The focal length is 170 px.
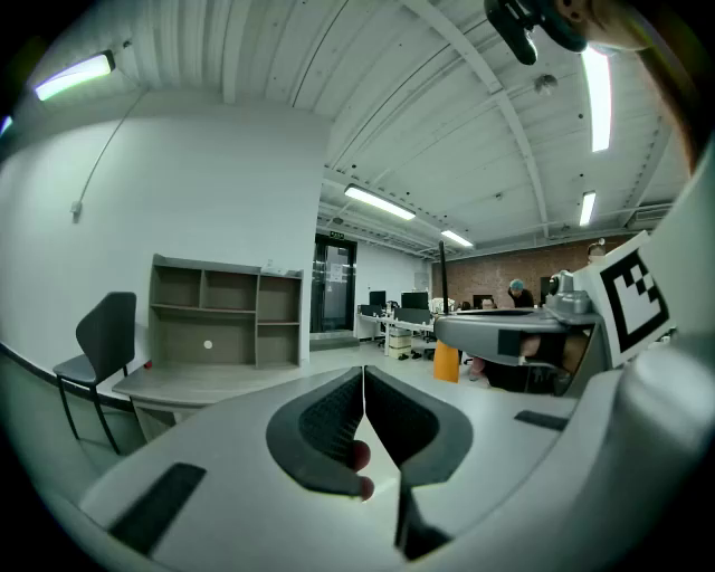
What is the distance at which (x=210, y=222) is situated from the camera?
0.808 meters

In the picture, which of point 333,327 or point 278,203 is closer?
point 278,203

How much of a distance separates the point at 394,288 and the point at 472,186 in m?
3.315

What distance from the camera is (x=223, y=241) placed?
2.805 ft

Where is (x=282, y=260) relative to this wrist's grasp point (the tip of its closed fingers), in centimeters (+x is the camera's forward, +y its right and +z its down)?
(93.4, -50.6, -20.3)

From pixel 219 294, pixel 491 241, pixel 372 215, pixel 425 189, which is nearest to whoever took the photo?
pixel 219 294

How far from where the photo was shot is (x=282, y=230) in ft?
3.447

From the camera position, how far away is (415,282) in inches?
208.50

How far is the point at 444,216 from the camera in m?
3.131

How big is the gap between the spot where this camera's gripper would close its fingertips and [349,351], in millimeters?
3570

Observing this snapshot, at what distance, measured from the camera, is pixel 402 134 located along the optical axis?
1.439m

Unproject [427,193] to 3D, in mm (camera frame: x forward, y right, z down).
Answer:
(2478, 1140, -1486)

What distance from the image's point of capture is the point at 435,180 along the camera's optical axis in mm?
2121

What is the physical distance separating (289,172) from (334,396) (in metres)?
1.436

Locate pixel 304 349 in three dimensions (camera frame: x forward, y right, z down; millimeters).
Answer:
(1090, -370, 452)

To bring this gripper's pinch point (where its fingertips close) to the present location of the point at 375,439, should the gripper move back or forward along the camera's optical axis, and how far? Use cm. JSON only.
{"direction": "forward", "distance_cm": 28.7}

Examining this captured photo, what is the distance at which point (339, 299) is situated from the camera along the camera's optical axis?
13.663ft

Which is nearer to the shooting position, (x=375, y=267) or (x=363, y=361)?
(x=363, y=361)

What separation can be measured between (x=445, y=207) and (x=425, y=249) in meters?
2.125

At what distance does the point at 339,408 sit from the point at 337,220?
310.7cm

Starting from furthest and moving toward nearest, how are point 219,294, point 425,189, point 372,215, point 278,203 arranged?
point 372,215 > point 425,189 > point 278,203 > point 219,294

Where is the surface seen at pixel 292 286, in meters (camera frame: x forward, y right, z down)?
(1.080, -0.440, 0.019)

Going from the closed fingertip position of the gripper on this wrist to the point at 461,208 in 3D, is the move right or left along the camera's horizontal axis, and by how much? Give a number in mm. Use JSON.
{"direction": "right", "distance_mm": 1933}

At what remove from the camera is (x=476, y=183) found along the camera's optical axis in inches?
78.43

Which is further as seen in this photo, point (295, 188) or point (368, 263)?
point (368, 263)

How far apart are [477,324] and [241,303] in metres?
1.132

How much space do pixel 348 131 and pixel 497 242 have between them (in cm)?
461.4
